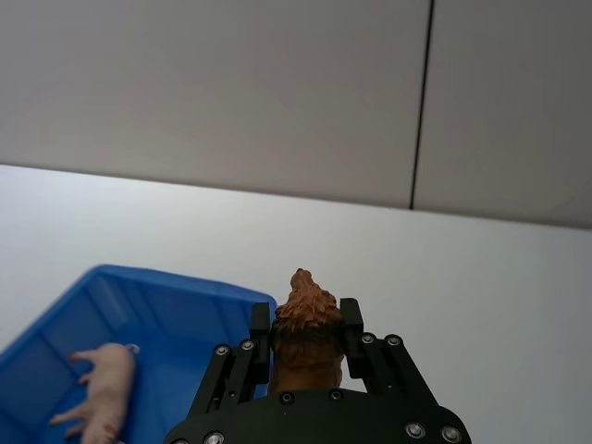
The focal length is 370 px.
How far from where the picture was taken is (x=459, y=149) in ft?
1.30

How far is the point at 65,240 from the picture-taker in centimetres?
48.5

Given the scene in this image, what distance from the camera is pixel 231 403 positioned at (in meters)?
0.12

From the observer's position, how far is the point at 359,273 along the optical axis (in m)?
0.38

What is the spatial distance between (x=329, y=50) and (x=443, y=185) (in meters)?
0.20

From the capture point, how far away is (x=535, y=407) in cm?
25.1

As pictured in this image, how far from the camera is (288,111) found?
1.457 ft

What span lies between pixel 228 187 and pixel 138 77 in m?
0.19

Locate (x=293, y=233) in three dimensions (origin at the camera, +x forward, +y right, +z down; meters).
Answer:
(0.441, -0.001, 0.013)

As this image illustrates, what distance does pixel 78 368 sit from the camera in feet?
0.99

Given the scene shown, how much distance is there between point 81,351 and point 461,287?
13.57 inches

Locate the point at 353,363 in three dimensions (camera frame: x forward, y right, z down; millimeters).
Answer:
(145, 24, 57)

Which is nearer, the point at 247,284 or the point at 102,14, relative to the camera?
the point at 247,284

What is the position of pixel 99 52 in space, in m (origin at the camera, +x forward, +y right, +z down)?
(0.489, -0.264, -0.231)

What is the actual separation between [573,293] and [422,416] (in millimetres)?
304

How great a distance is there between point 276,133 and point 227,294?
0.843 feet

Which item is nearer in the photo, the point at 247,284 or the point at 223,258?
the point at 247,284

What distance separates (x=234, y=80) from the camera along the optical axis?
446mm

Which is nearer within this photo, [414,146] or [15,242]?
[414,146]

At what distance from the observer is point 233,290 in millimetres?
280

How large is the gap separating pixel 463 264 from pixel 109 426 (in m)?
0.34

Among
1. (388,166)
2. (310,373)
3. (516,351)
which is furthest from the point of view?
(388,166)

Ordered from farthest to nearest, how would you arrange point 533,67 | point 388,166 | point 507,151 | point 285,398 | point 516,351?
point 388,166 > point 507,151 > point 533,67 > point 516,351 > point 285,398
